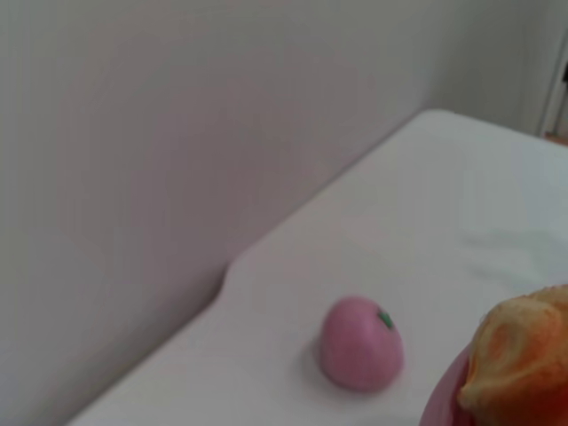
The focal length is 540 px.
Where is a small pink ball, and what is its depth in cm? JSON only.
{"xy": [361, 358], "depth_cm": 37.9}
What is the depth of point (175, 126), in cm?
40.0
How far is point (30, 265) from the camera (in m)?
0.347
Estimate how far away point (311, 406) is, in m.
0.375
